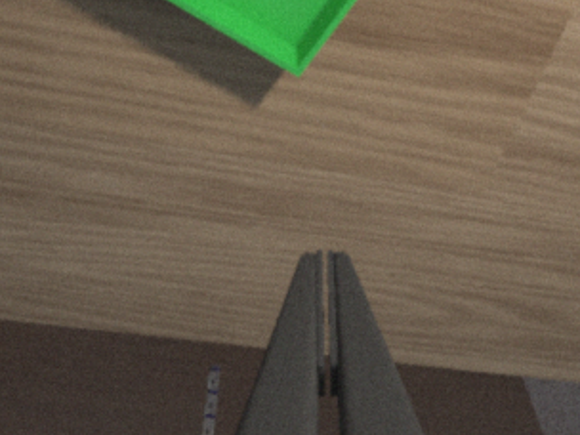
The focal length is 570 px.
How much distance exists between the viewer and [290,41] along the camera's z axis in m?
0.329

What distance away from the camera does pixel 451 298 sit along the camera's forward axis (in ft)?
1.612

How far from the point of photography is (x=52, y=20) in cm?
32.3

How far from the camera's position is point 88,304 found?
1.614 feet

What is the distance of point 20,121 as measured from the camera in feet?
1.215

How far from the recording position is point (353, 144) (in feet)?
1.257

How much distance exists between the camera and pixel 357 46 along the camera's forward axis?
0.335 meters
